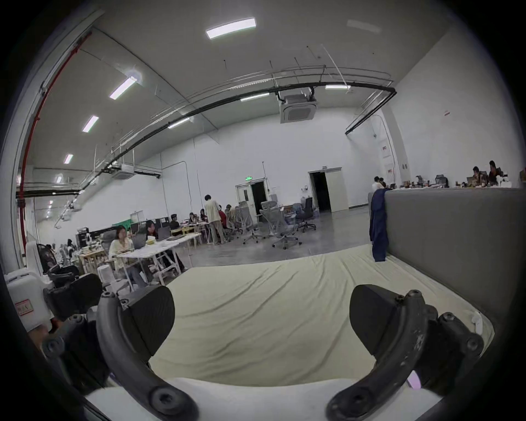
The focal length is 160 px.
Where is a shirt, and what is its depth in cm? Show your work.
Position in the image: (211, 205)
Endpoints: (209, 199), (214, 221)
Apparent span = √((214 - 209)² + (221 - 199)²) = 23 px
True span ≈ 73.3 cm
Distance from the camera = focal length · true span / apparent span = 160 · 73.3 / 23 = 509.9 cm
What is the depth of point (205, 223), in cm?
519.0
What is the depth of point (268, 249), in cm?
352.1
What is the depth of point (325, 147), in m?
6.84
